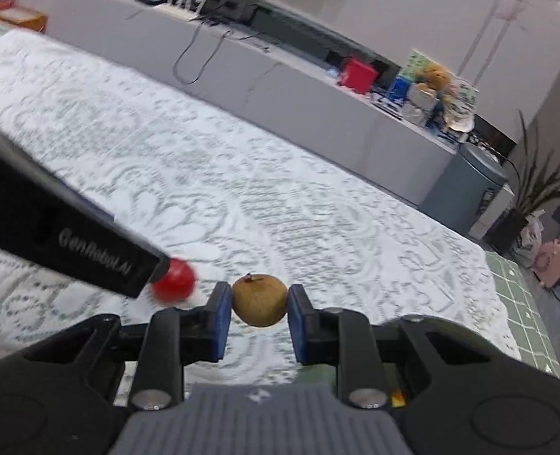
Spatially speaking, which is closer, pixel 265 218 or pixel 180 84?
pixel 265 218

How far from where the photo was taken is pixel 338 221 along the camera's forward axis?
16.62 inches

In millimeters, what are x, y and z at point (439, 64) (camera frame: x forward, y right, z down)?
(1511, 766, -757)

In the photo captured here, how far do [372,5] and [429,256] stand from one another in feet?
4.69

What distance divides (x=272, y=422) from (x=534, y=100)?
2.06 meters

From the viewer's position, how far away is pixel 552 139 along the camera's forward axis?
1.54 m

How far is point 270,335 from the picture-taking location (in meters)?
0.26

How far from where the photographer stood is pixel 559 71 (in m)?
1.37

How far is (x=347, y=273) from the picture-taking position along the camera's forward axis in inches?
13.99

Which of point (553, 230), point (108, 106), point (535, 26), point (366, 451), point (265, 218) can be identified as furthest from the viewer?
point (553, 230)

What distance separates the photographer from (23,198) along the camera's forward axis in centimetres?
7.0

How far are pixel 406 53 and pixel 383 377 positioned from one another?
177.1 centimetres

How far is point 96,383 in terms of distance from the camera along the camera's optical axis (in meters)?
0.06

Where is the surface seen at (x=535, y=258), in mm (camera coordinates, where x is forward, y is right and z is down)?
(1706, 1430, 192)

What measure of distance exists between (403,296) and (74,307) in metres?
0.30

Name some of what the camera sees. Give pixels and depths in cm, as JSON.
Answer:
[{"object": "small brown fruit", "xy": [258, 300], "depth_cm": 15.1}]

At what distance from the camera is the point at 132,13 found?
1355 mm

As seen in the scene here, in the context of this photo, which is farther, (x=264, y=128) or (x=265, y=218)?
(x=264, y=128)
